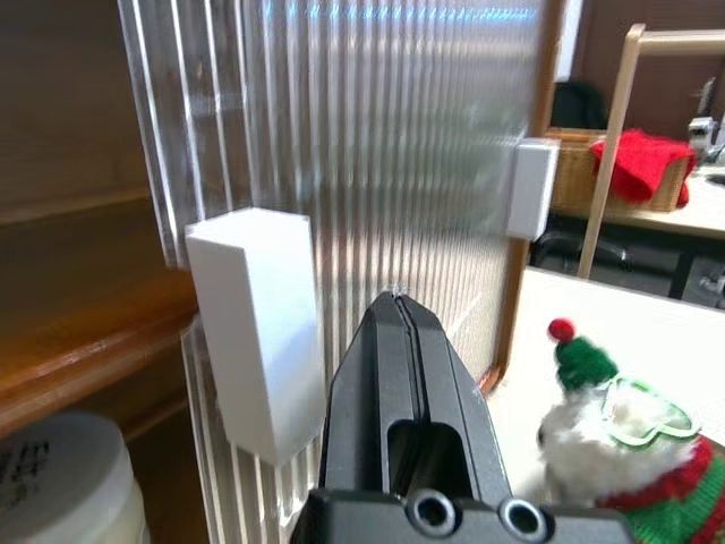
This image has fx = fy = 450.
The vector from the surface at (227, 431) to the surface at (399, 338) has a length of 49 mm.
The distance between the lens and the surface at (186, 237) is 82 mm.
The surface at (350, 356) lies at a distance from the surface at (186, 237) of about 37 mm.
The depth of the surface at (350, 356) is 82 mm.
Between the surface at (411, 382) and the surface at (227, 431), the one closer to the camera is the surface at (411, 382).
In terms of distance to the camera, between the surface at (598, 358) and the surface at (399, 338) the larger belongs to the surface at (598, 358).
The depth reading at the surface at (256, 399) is 91 mm.
